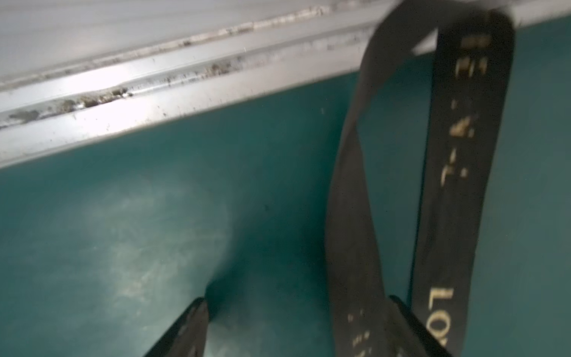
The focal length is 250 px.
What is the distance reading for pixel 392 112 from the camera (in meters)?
0.095

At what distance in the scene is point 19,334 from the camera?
9.6 cm

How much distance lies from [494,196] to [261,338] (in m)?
0.108

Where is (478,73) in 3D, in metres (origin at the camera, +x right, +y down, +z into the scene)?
(0.073, -0.037, 0.091)

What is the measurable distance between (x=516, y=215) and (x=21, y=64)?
193mm

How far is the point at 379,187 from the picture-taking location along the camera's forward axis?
0.321ft

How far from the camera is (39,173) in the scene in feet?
0.300

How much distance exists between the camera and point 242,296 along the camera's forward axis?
99 millimetres

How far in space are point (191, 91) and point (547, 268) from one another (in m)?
0.161

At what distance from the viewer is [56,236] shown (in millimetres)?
94

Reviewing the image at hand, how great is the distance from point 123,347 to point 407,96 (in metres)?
0.138

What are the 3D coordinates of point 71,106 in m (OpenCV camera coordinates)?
(-0.075, -0.024, 0.092)

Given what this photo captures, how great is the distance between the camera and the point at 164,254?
9.6 centimetres

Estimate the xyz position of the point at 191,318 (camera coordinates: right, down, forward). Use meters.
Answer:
(-0.030, 0.042, 0.084)

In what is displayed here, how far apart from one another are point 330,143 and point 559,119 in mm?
97

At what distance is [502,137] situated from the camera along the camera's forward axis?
9.9 cm

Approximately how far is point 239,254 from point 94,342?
6.0cm

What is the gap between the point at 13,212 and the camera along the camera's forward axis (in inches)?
3.63
